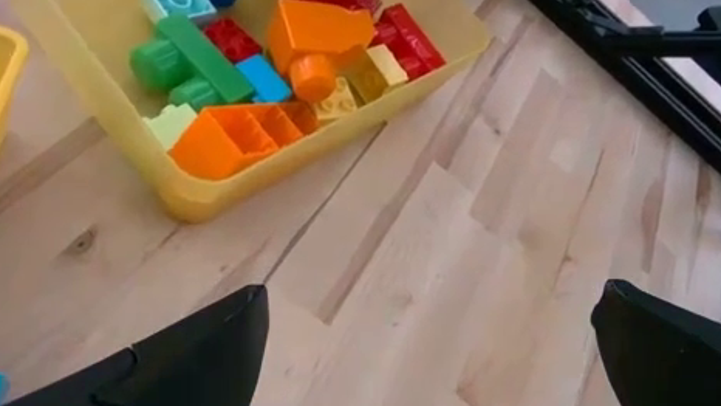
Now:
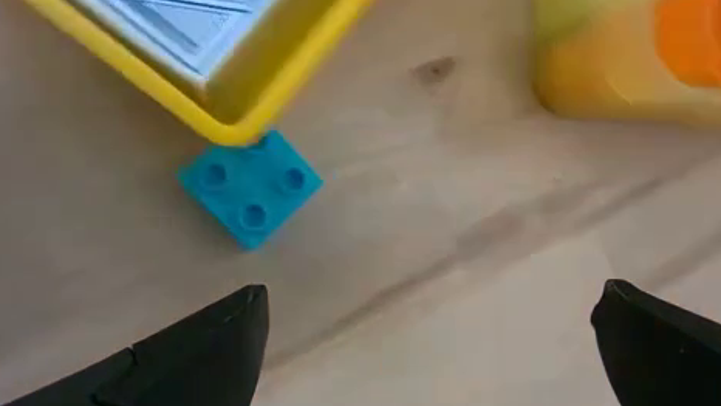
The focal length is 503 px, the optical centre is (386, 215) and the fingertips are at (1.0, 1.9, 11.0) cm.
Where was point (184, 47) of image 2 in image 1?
out of view
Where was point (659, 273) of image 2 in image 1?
[336, 291]
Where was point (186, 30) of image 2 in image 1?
out of view
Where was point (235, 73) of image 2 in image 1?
out of view
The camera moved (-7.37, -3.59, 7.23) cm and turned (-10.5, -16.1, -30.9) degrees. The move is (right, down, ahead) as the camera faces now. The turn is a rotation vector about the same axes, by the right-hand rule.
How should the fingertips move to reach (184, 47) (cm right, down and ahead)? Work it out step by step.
Match in image 1: out of view, so can't triangulate
Depth ≈ 12.8 cm
Right of the camera = (x - centre x) × depth / focal length = (184 - 386) × 12.8 / 503 = -5.1 cm
Down from the camera = (y - centre y) × depth / focal length = (47 - 215) × 12.8 / 503 = -4.3 cm
From the fingertips = (right, down, depth) - fingertips = (-5.1, -4.3, 12.8) - (1.0, 1.9, 11.0) = (-6.1, -6.2, 1.8) cm
Is that point where the fingertips would close? no
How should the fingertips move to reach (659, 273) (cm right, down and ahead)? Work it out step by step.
Match in image 1: (336, 291)
Lens distortion: small
Without the rotation = (336, 291) rotated by (10.5, 16.1, 30.9) degrees = (464, 203)
Disparity in x = 464 - 659 = -195 px
Pixels from centre = 464 - 386 = 78 px
Depth = (focal length × move right - pixels from centre × move ahead) / disparity = (503 × (-7.37) - 78 × 7.23) / (-195) = (-3707.11 - 563.94) / (-195) = -4271.05 / (-195) = 21.9 cm
Right of the camera = (x - centre x) × depth / focal length = (659 - 386) × 21.9 / 503 = 11.9 cm
Down from the camera = (y - centre y) × depth / focal length = (273 - 215) × 21.9 / 503 = 2.5 cm
From the fingertips = (right, down, depth) - fingertips = (11.9, 2.5, 21.9) - (1.0, 1.9, 11.0) = (10.9, 0.6, 10.9) cm
Is that point where the fingertips would close? no
